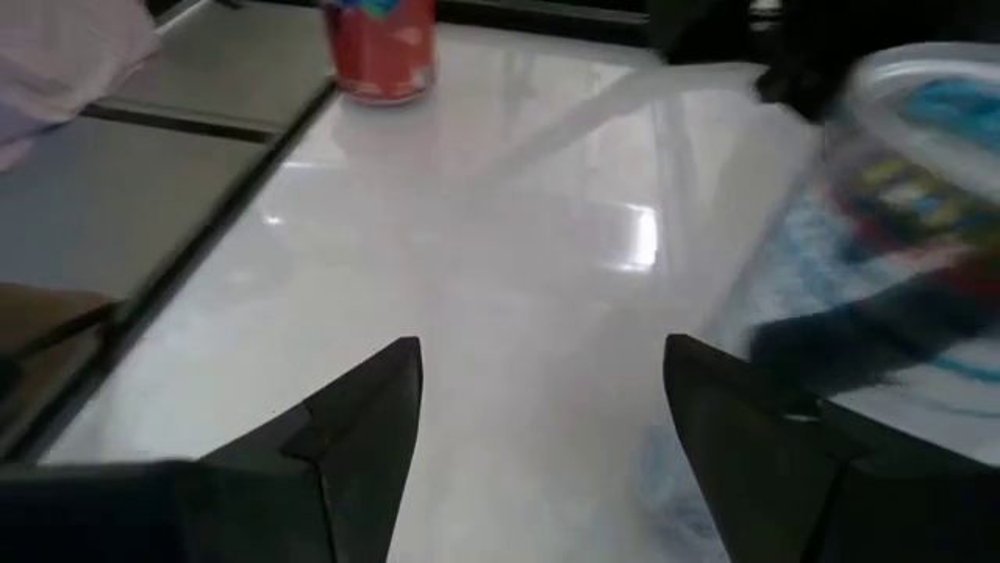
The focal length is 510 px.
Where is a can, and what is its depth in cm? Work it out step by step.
Location: (380, 30)
Edge pixels: (330, 51), (435, 51)
Span in pixels = 435 − 330 = 105 px
Real span ≈ 6.1 cm
Depth = focal length × real span ÷ span in pixels = 510 × 6.1 ÷ 105 = 29.6 cm
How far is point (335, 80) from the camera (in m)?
0.316
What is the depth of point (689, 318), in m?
0.208
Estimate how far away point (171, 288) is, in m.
0.204
